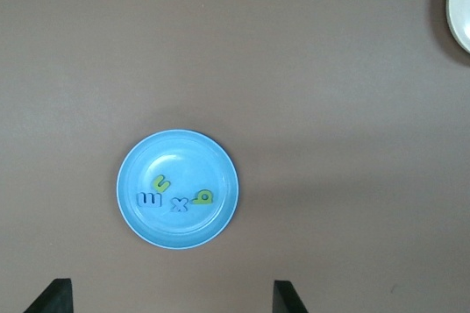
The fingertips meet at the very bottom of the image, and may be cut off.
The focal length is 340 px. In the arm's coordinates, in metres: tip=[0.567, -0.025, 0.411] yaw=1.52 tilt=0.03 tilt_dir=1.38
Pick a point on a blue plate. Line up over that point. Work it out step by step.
Blue plate: at (191, 155)
Where the gripper would land: (180, 185)
Error right in the picture ≈ 0.018 m
Error up in the picture ≈ 0.051 m
Picture right, in the arm's axes = (cos(yaw), sin(yaw)) = (cos(1.52), sin(1.52)) = (0.051, 0.999)
Picture up, in the arm's axes = (-sin(yaw), cos(yaw)) = (-0.999, 0.051)
Move = error right × picture right + error up × picture up = 0.018 × (0.051, 0.999) + 0.051 × (-0.999, 0.051) = (-0.050, 0.021) m
New position = tip + move = (0.567, -0.025) + (-0.050, 0.021) = (0.517, -0.004) m
Length of the move = √((-0.050)² + 0.021²) = 0.054 m
Lined up before moving (within 0.02 m)? 0.054 ≥ 0.02, so no
